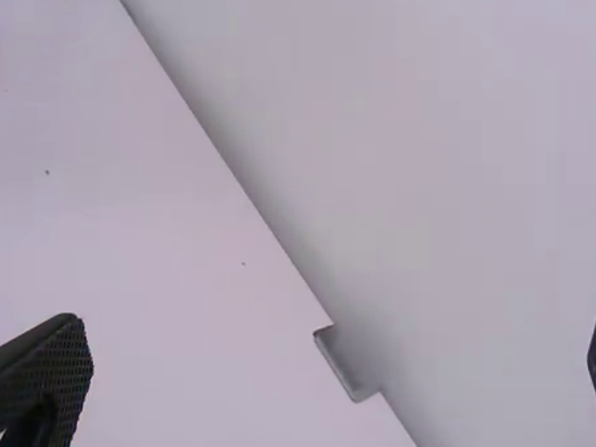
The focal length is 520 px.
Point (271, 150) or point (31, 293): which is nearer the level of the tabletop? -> Point (31, 293)
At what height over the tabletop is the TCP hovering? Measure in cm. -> 24 centimetres
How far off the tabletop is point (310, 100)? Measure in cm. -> 11 centimetres
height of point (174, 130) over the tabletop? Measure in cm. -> 0 centimetres
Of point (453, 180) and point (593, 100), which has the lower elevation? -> Point (453, 180)
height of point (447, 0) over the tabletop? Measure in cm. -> 26 centimetres
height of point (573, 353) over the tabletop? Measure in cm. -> 14 centimetres
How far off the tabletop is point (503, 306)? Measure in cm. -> 12 centimetres
